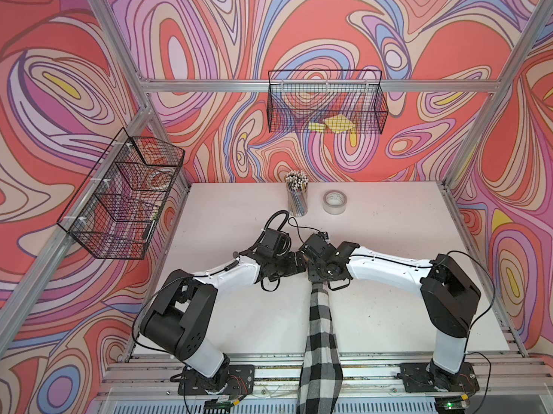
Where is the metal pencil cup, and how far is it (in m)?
(296, 181), 0.985 m
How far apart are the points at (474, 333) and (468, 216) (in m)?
0.485
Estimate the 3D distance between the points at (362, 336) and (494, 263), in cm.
55.8
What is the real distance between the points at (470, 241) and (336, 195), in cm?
56.2
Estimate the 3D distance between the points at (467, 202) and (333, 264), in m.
0.803
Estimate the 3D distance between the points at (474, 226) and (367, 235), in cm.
43.8
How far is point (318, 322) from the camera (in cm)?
80.6
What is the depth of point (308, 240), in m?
0.699
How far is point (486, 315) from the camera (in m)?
0.512
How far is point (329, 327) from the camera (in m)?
0.793
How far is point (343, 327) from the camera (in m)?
0.846
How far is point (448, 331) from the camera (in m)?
0.501
